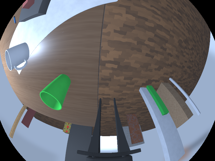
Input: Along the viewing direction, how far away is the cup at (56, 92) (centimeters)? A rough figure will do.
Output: 16 centimeters
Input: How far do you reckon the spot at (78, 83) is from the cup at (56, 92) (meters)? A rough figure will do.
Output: 0.11 meters
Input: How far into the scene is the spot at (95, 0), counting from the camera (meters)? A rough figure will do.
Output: 0.11 meters
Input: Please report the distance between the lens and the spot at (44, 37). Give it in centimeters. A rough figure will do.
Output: 15 centimeters
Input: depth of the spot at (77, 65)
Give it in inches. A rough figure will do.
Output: 9 inches
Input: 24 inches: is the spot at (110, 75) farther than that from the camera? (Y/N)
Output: Y
